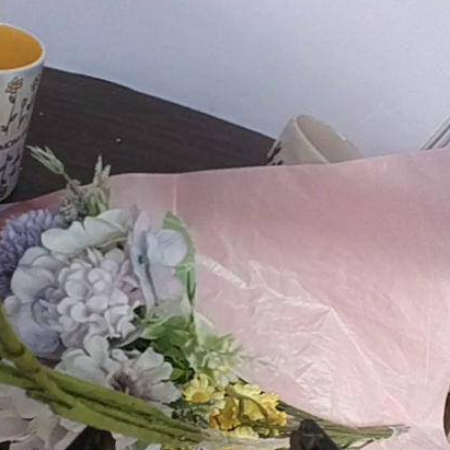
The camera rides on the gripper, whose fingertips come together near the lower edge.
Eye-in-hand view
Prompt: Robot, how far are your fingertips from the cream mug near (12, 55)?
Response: roughly 0.264 m

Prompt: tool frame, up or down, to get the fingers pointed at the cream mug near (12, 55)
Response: up

